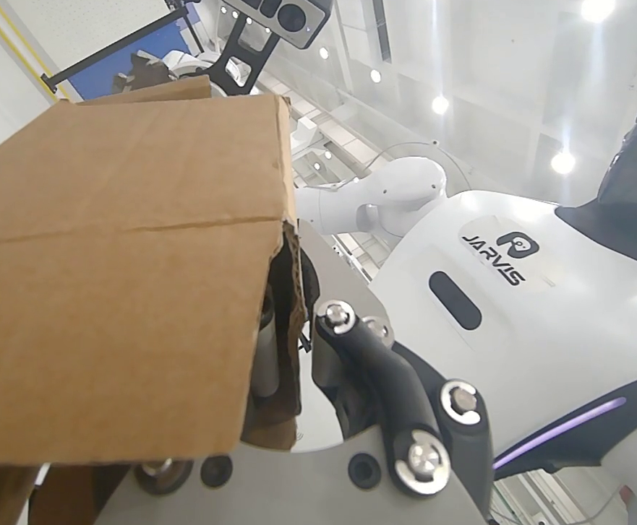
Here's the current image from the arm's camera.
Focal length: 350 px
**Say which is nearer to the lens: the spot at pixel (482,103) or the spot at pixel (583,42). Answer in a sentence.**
Of the spot at pixel (583,42) and the spot at pixel (482,103), the one nearer the lens is the spot at pixel (583,42).

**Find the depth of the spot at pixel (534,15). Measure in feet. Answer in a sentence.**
The estimated depth of the spot at pixel (534,15) from the camera is 11.4 feet.

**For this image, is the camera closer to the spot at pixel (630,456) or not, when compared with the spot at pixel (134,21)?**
Yes.

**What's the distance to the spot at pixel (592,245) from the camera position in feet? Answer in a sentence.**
The spot at pixel (592,245) appears at a camera distance of 1.1 feet.

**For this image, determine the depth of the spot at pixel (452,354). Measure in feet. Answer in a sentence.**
The spot at pixel (452,354) sits 1.1 feet from the camera.

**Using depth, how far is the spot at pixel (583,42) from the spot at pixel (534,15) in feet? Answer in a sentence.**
The distance of the spot at pixel (583,42) from the spot at pixel (534,15) is about 1.9 feet.

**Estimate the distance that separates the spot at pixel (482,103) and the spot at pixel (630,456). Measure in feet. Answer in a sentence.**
The spot at pixel (482,103) and the spot at pixel (630,456) sit about 16.8 feet from each other.

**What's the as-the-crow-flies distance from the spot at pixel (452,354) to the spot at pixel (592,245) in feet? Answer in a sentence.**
Measured in 3D, the distance from the spot at pixel (452,354) to the spot at pixel (592,245) is 0.6 feet.

